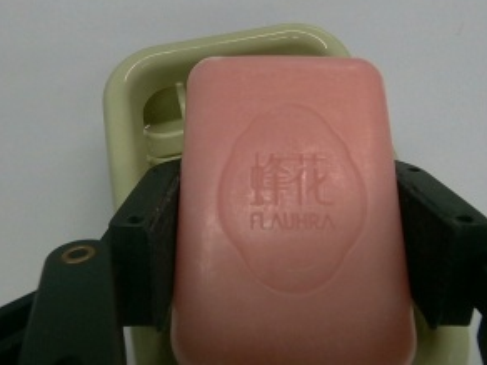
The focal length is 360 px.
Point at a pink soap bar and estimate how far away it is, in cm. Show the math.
Position in the image: (294, 295)
Edge pixels: (180, 210), (397, 210)
Size in pixels = 397 - 180 = 217 px
Real size: about 4.8 cm
Depth = focal length * real size / size in pixels = 360 * 4.8 / 217 = 8.0 cm
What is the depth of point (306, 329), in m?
0.07
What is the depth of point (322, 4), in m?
0.17
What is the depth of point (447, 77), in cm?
16.1
